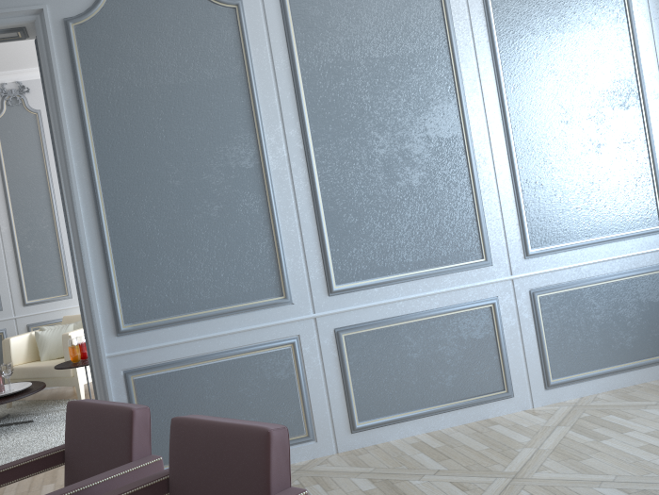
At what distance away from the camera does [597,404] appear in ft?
13.7

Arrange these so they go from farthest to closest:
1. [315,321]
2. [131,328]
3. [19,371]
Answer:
[19,371] → [315,321] → [131,328]

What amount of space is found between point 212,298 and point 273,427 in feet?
5.68

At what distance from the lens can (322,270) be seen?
3.97m

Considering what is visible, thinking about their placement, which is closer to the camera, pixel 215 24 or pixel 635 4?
pixel 215 24

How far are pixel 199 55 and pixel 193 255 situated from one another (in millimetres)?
923

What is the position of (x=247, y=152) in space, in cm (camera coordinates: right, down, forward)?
(-38, -44, 387)

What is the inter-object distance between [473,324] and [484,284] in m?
0.21

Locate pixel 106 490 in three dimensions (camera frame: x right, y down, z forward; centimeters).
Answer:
(-67, 73, 249)

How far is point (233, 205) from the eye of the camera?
152 inches

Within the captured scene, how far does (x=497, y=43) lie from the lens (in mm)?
4202

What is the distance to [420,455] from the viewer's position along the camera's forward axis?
3774mm

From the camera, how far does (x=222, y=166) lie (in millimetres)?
3839

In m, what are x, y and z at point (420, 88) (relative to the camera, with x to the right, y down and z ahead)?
(0.44, -0.78, 4.10)

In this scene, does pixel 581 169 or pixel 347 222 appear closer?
pixel 347 222

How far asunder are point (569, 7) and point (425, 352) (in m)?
1.90

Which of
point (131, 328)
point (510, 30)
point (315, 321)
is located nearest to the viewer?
point (131, 328)

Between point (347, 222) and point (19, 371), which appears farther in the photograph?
point (19, 371)

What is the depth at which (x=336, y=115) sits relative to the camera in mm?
3985

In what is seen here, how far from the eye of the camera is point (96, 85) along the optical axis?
3683 millimetres

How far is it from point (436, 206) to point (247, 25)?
4.13 feet

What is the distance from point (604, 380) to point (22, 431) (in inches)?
145

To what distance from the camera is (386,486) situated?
135 inches
